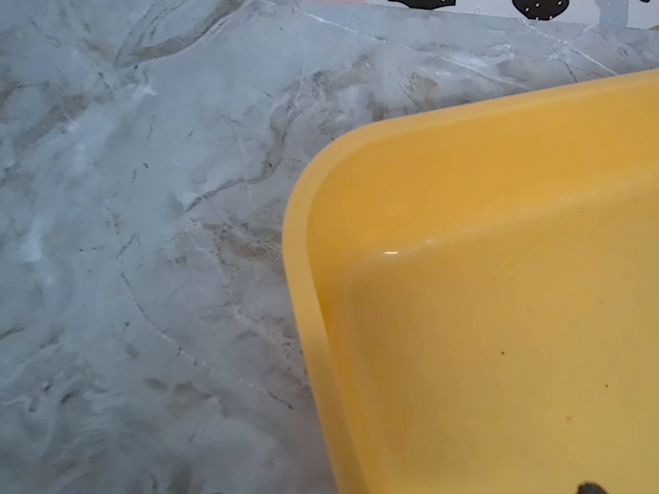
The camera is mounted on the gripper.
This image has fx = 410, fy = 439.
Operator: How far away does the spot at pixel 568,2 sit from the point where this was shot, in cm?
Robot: 31.5 cm
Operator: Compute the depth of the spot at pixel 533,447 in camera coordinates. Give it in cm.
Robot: 16.3 cm
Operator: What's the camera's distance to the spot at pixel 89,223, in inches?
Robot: 8.6 in
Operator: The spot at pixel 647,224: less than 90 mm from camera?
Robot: no
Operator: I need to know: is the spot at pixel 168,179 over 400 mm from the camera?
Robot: no
